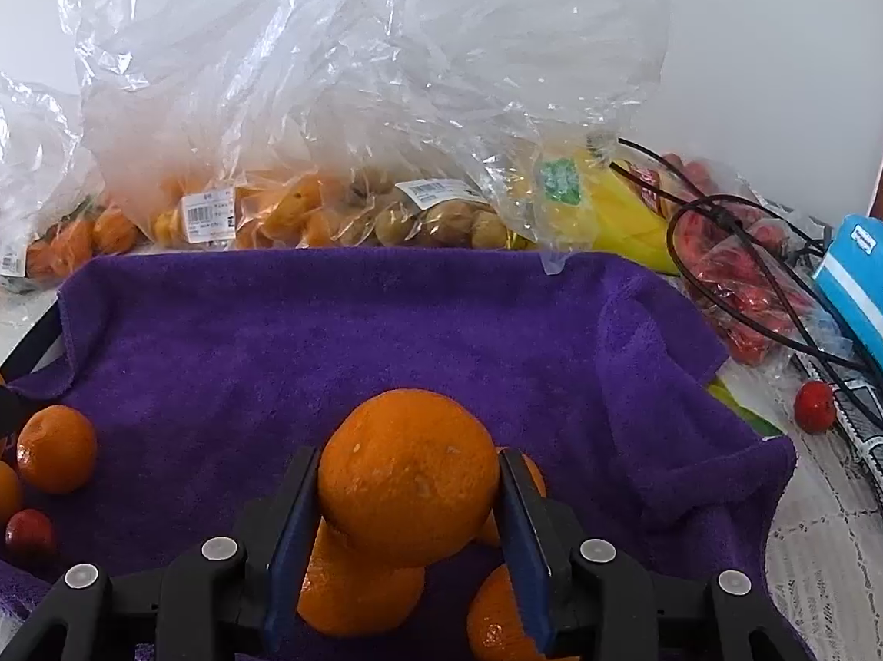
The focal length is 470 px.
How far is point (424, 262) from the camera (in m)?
0.245
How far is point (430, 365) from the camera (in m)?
0.224
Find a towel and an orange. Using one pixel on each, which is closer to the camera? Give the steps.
Towel: pixel (205, 366), depth ~ 23.0 cm
Orange: pixel (409, 467), depth ~ 9.3 cm
Comparison: 9.3 < 23.0
Closer to the camera: orange
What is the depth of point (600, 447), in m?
0.179
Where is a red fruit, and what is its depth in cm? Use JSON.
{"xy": [30, 533], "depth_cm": 13.0}
